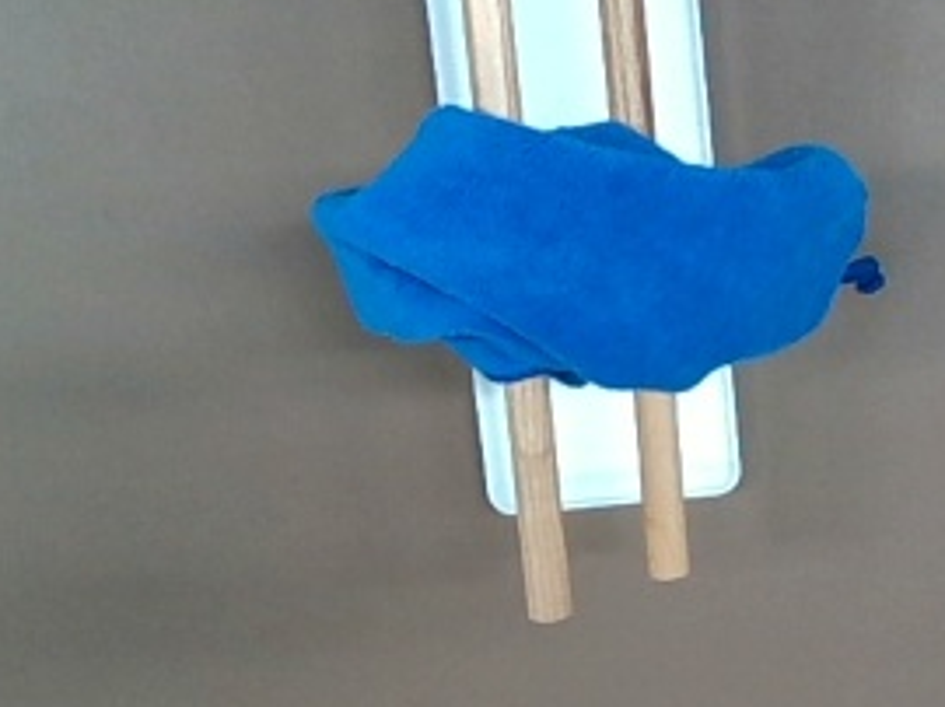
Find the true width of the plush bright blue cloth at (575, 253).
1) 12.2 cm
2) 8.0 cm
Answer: 2) 8.0 cm
